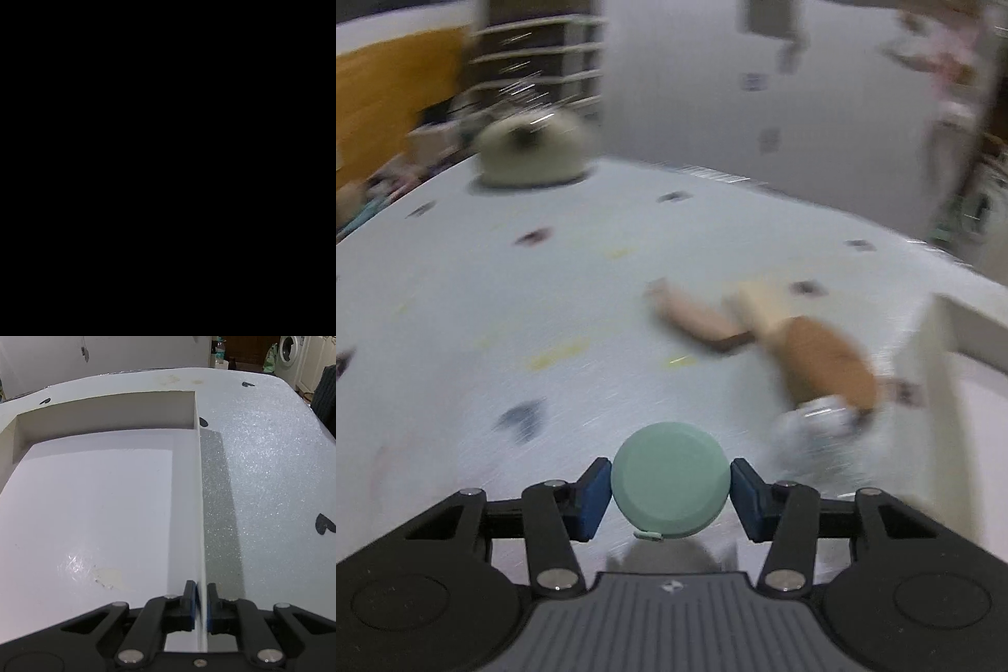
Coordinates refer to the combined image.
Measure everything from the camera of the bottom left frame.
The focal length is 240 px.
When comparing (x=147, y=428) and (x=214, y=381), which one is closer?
(x=147, y=428)

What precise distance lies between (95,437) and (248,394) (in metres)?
0.27

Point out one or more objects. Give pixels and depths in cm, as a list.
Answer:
- washing machine [291,349]: 190.1 cm

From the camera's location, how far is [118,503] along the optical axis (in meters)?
0.23

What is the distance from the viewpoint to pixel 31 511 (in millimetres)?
231

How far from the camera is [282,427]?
0.31 metres

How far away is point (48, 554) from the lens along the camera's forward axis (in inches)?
7.67

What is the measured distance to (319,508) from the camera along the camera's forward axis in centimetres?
20.8

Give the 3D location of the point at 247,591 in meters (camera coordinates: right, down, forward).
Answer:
(0.058, 0.065, 0.162)

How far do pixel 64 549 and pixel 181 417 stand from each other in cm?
21.2

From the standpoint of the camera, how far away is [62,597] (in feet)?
0.55

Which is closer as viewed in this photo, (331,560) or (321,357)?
(331,560)

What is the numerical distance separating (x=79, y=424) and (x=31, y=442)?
3.62 inches

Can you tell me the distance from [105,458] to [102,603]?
0.17 m

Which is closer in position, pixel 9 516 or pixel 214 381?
pixel 9 516

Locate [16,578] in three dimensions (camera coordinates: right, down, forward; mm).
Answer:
(-144, 63, 180)

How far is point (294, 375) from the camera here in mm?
2034

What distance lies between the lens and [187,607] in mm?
90
